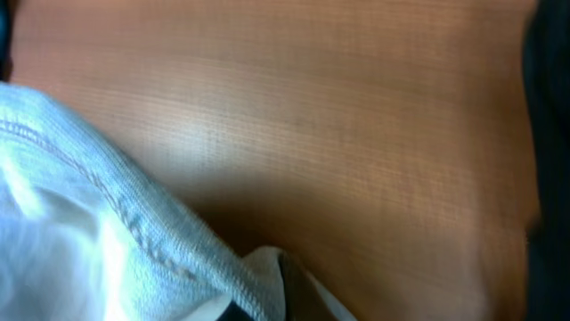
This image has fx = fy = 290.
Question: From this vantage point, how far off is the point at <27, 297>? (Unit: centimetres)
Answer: roughly 21.8 centimetres

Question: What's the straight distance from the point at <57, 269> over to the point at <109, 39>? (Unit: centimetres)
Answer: roughly 23.1 centimetres

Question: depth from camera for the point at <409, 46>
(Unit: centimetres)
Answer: roughly 20.3 centimetres

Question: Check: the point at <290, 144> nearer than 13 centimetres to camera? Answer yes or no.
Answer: no

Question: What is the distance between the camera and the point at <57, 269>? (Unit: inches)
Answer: roughly 8.4 inches

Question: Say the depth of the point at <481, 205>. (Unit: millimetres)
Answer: roughly 168 millimetres

